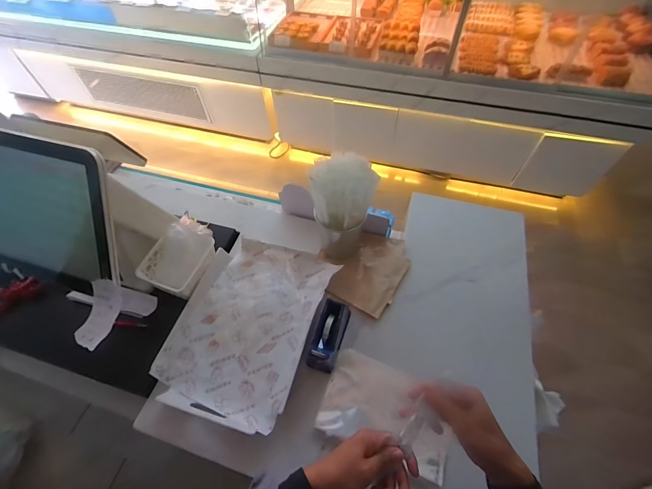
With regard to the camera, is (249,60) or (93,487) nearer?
(93,487)

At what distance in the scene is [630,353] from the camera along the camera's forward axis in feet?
4.406

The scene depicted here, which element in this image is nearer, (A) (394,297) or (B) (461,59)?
(A) (394,297)

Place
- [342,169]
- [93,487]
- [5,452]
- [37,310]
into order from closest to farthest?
[342,169] < [37,310] < [5,452] < [93,487]

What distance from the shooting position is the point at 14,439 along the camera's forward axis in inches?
49.87

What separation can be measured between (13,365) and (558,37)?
268.4cm

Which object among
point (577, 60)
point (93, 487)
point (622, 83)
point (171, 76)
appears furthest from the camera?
point (171, 76)

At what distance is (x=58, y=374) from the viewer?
732 millimetres

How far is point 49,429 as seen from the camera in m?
1.326

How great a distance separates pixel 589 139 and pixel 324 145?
4.853 ft

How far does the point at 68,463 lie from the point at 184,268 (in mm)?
1418

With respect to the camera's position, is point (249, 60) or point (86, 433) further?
point (249, 60)

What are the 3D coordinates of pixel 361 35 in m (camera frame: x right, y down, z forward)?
(0.198, -1.185, 1.751)

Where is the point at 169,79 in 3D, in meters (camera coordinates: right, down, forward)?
(-1.139, -1.190, 2.215)

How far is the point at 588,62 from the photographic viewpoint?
5.543 feet

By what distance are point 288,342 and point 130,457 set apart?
1.447m

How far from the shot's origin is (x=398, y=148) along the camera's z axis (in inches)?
80.97

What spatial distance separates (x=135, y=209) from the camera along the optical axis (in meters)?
0.618

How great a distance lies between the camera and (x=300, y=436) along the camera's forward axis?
58.2cm

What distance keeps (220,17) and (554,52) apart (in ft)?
6.167

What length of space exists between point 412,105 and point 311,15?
879 mm

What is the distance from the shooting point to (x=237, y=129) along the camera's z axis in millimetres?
2337

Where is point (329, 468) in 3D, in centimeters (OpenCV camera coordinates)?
(0.4, 27.2, 36.8)
